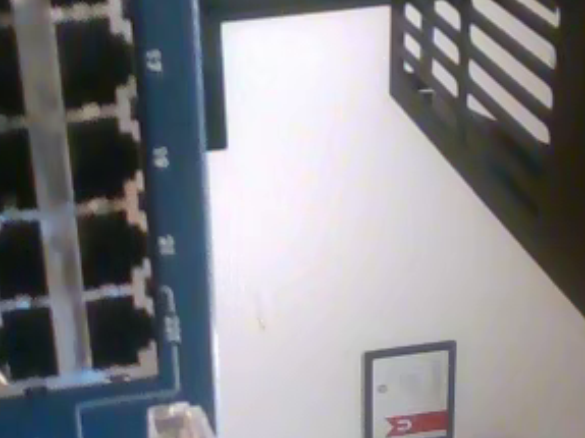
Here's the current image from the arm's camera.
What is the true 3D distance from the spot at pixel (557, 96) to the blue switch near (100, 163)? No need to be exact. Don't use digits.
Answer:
twenty-nine centimetres
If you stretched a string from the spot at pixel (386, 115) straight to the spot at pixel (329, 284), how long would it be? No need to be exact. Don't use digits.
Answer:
forty-seven centimetres
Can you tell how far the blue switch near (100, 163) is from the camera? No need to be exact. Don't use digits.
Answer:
eighteen centimetres
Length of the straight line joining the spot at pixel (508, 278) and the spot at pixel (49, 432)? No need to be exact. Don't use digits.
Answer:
three hundred sixteen centimetres
